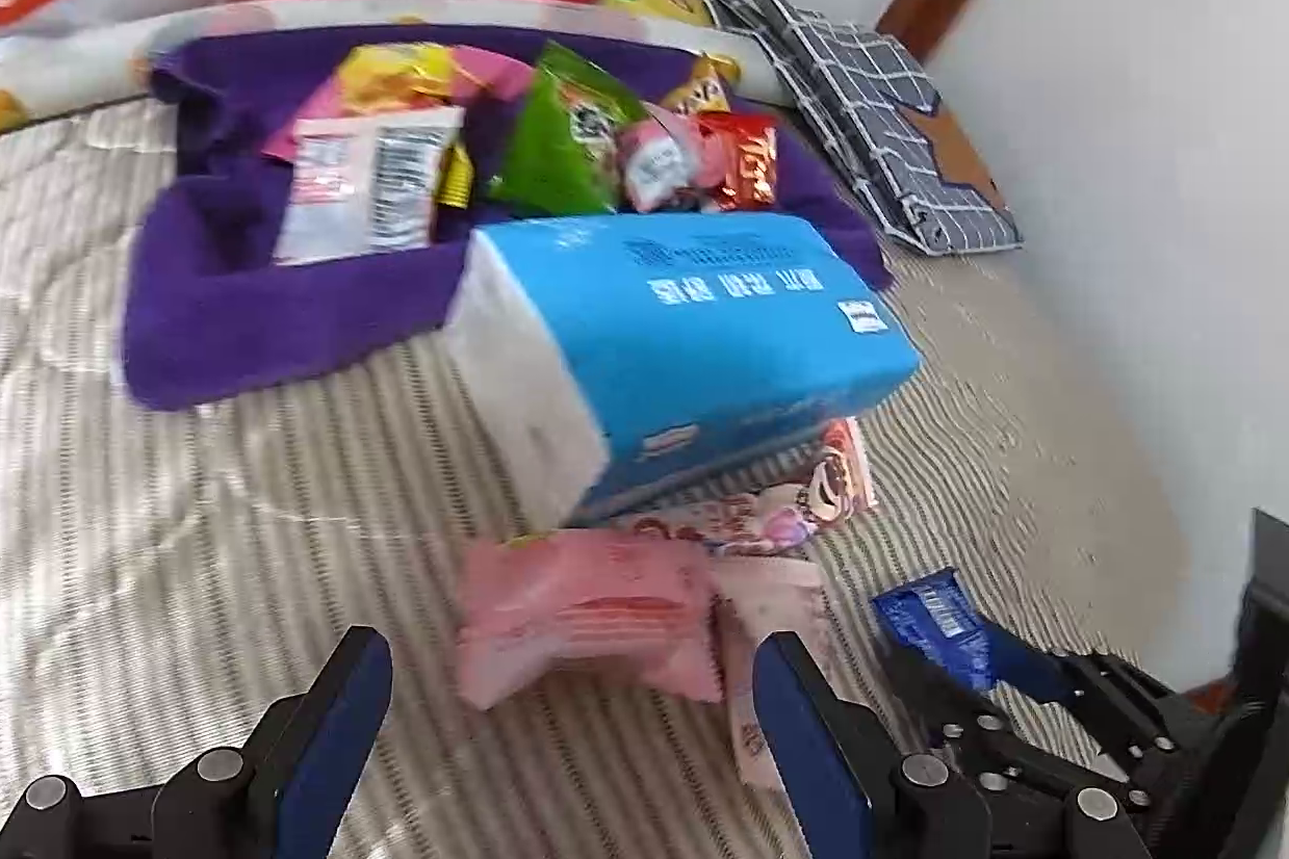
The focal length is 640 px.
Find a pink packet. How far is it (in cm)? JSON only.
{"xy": [597, 599], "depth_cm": 15.8}
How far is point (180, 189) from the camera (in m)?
0.175
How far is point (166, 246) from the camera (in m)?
0.165
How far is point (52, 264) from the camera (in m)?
0.190
